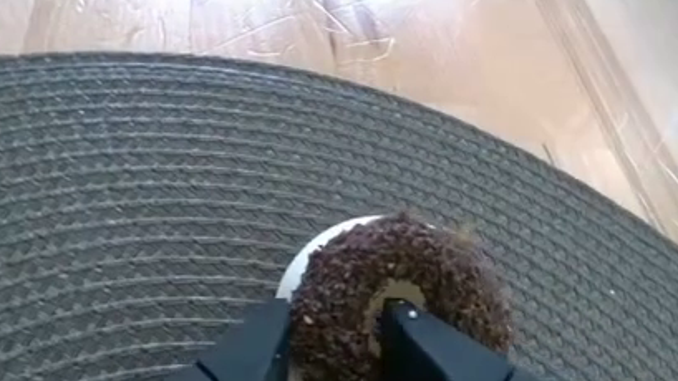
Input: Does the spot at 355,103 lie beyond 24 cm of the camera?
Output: no
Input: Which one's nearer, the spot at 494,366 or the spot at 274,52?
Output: spot at 494,366
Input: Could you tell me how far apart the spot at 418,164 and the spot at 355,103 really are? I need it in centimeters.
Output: 2.6
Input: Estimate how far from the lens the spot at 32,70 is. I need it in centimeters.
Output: 13.3
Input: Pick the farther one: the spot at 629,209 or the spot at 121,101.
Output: spot at 629,209
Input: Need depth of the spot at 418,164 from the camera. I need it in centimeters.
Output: 15.3
